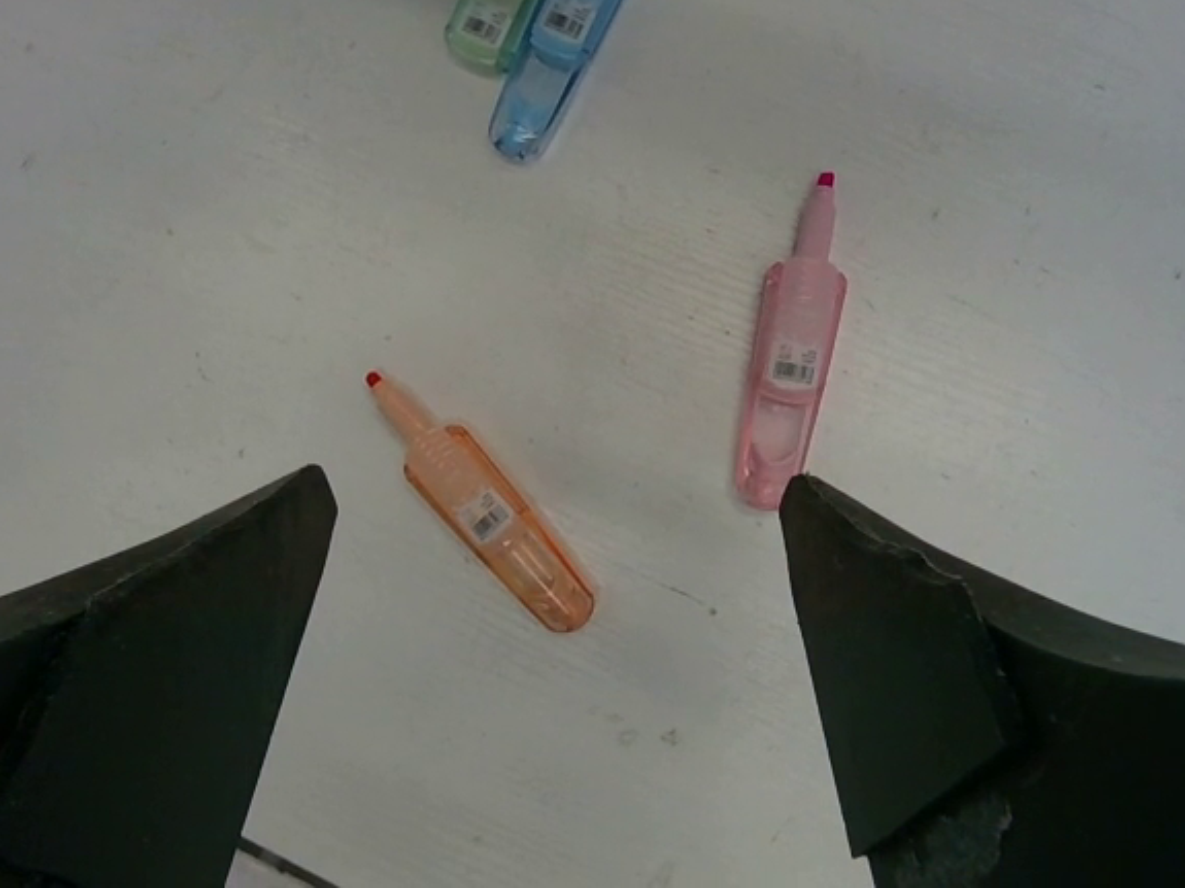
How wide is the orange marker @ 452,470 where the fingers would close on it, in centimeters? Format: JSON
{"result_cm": 2.6}
